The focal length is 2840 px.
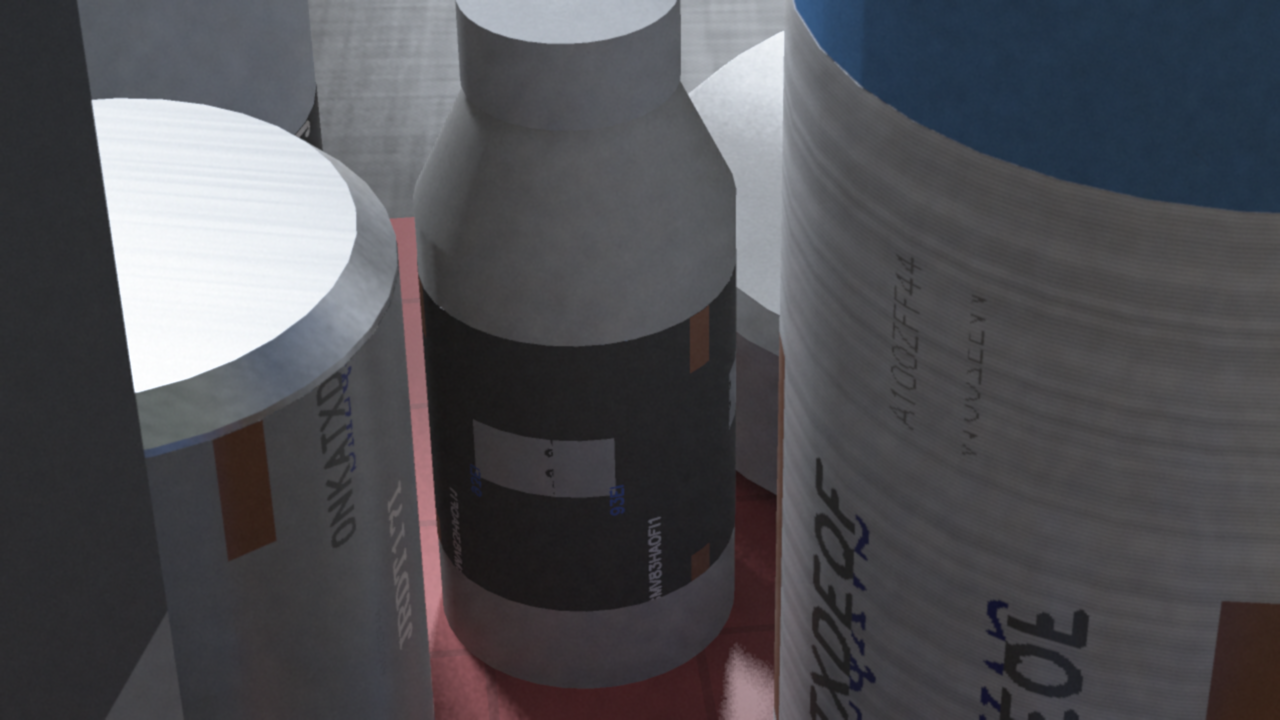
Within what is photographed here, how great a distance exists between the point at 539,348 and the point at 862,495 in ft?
0.368

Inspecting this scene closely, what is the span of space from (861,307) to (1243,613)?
4.5 centimetres

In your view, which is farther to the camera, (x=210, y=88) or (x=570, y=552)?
(x=570, y=552)

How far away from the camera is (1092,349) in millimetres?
248

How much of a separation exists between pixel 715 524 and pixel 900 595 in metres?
0.136

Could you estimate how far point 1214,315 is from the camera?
0.242 meters

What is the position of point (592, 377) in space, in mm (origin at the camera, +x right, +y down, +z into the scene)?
(-6, 2, 386)

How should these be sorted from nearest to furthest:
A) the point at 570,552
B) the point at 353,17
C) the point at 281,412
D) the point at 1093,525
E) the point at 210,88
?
the point at 1093,525 → the point at 281,412 → the point at 210,88 → the point at 570,552 → the point at 353,17

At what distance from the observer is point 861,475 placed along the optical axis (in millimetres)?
277

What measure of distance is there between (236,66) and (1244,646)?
16.3 cm

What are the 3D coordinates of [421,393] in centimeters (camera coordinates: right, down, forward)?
(-3.7, 0.6, 48.0)

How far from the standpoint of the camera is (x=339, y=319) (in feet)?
0.940

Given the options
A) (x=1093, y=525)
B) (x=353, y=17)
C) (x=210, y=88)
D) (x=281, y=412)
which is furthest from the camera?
(x=353, y=17)

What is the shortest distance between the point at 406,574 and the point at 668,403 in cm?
8.7

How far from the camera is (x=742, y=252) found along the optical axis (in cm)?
45.0

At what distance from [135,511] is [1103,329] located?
0.278ft

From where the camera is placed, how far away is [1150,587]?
26.1cm

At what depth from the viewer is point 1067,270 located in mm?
245

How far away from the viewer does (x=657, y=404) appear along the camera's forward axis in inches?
15.43

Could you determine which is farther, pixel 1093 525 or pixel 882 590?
pixel 882 590

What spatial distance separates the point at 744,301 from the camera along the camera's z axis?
44.0cm

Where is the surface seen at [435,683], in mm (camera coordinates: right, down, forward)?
(-30, 48, 420)

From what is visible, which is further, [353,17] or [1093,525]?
[353,17]
